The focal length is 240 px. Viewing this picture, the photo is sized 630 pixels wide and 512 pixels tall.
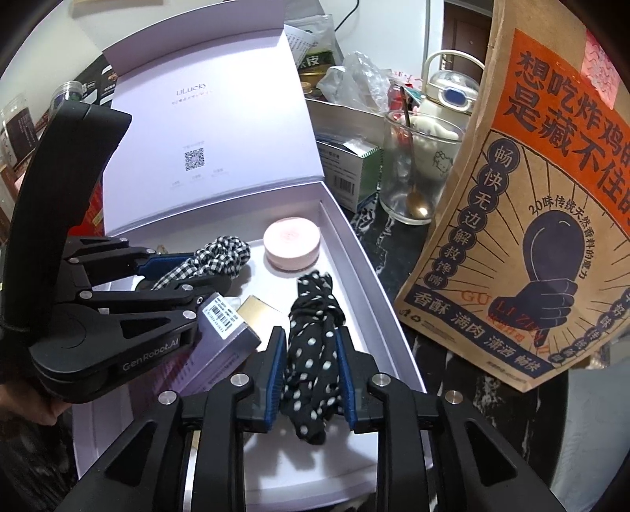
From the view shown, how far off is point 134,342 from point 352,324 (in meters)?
0.145

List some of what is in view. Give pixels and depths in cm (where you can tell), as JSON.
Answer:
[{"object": "spoon", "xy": [414, 169], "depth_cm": 20.7}, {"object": "green-white carton", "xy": [354, 173], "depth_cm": 22.7}, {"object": "brown paper bag", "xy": [531, 196]}, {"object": "black polka-dot scrunchie", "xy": [312, 307], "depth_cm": 12.3}]

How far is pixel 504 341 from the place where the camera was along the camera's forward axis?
117 millimetres

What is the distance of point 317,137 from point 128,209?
210 millimetres

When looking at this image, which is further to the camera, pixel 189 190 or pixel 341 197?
pixel 341 197

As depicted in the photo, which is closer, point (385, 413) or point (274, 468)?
point (385, 413)

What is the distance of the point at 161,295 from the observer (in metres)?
0.109

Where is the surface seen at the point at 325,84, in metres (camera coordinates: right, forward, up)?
(0.019, 0.242, 0.233)

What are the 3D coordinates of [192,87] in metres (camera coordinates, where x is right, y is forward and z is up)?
(-0.122, 0.177, 0.188)

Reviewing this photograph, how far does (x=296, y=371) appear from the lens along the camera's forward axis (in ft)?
0.336

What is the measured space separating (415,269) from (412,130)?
12.7 cm

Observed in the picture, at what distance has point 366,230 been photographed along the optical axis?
0.247 m

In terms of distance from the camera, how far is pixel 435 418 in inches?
2.43

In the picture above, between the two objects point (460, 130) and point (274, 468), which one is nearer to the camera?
point (274, 468)

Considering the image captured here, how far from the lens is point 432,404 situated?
6.7 centimetres

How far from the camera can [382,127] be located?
0.203m

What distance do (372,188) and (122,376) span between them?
0.889ft

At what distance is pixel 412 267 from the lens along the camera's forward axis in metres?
0.216
